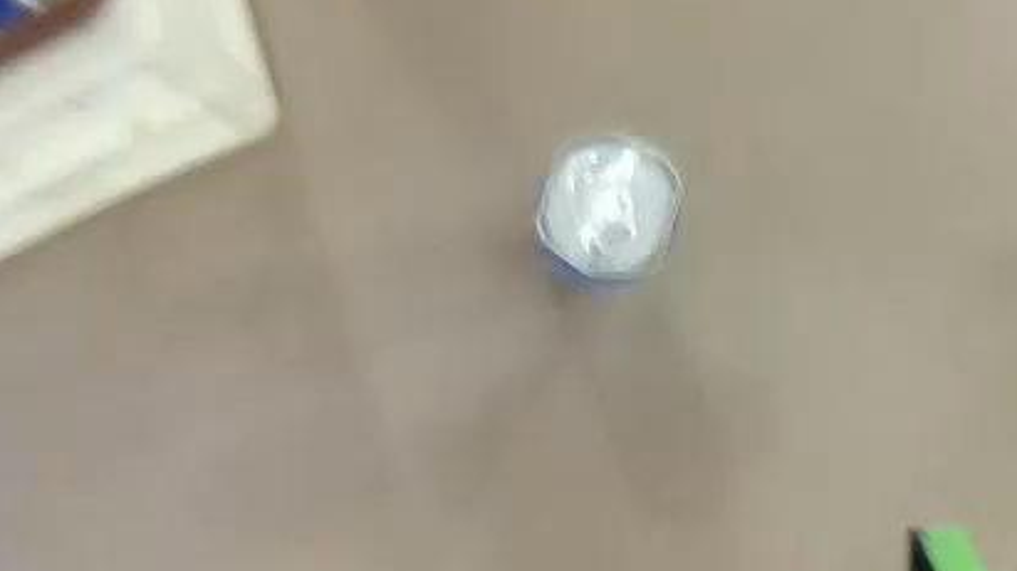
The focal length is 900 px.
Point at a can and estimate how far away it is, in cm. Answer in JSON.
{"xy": [612, 186], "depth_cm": 31.6}
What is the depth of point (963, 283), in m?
0.468
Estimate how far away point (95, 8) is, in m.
0.225
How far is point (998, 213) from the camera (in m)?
0.470
